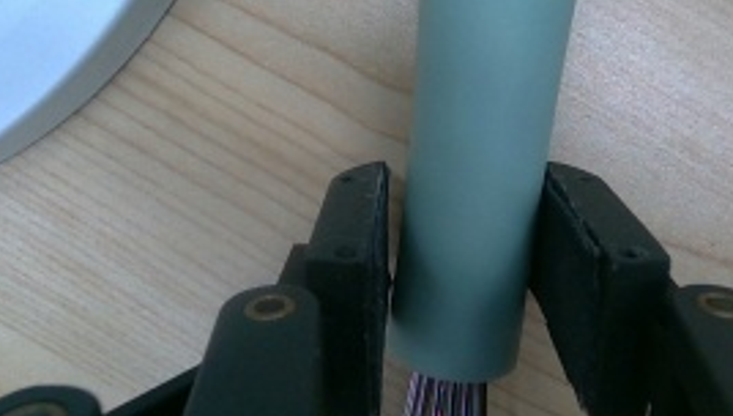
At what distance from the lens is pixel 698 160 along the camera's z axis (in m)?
0.104

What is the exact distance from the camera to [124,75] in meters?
0.114

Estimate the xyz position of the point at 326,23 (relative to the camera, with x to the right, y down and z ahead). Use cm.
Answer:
(-0.7, -3.3, 10.7)

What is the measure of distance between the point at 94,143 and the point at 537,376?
97mm

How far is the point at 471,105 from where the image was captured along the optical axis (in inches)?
2.98

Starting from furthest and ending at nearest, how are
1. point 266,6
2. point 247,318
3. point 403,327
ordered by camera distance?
point 266,6
point 403,327
point 247,318

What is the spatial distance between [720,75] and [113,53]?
10.8 centimetres

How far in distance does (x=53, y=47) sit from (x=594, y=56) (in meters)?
0.092

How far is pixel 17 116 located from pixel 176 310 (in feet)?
0.148

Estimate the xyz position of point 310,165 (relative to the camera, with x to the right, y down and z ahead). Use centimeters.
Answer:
(-1.0, -0.8, 11.4)

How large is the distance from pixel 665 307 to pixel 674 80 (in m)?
0.054

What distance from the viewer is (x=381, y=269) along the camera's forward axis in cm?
8.0

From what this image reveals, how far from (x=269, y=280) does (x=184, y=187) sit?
24mm

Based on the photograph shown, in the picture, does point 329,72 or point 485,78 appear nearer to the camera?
point 485,78

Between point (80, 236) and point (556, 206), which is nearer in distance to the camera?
point (556, 206)

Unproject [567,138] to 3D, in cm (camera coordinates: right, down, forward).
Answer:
(3.7, -1.3, 10.7)

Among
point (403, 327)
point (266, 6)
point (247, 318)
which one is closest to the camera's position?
point (247, 318)

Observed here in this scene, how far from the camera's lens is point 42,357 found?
13.0cm

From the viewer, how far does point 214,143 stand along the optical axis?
0.377ft

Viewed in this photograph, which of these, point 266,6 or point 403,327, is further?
point 266,6

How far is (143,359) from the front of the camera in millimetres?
127

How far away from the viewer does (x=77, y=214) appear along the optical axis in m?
0.121

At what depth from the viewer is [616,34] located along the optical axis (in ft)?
0.333
